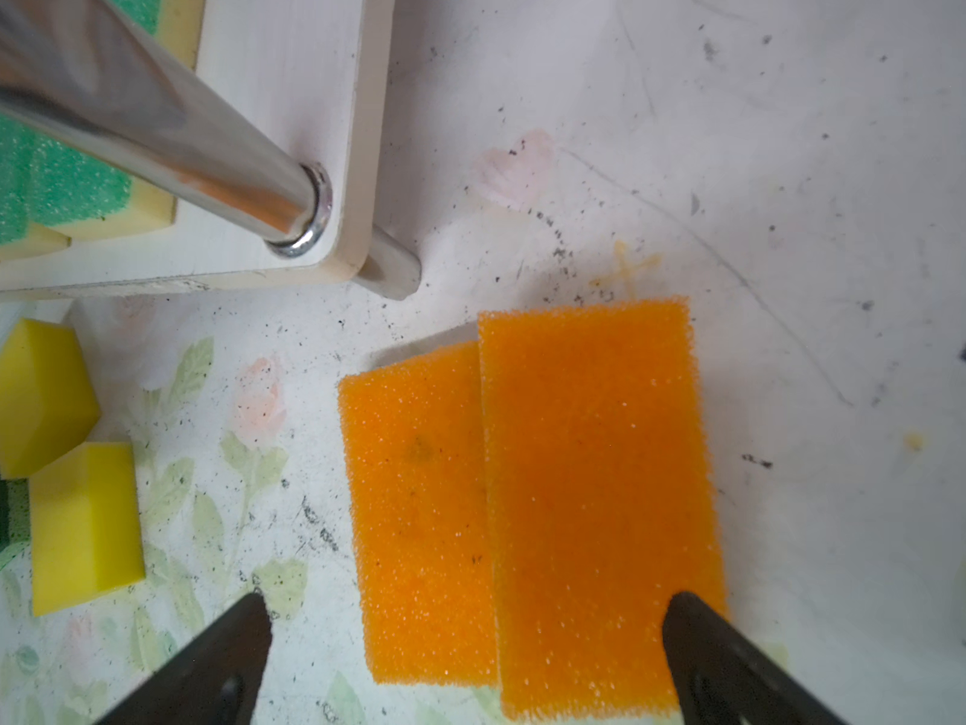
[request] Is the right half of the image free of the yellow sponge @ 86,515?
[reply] yes
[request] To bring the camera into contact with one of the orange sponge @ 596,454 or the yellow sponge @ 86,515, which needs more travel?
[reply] the yellow sponge
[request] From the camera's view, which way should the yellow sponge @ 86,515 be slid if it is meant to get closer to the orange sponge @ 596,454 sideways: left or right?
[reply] right
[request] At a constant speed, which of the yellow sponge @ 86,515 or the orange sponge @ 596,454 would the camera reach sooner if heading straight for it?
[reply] the orange sponge
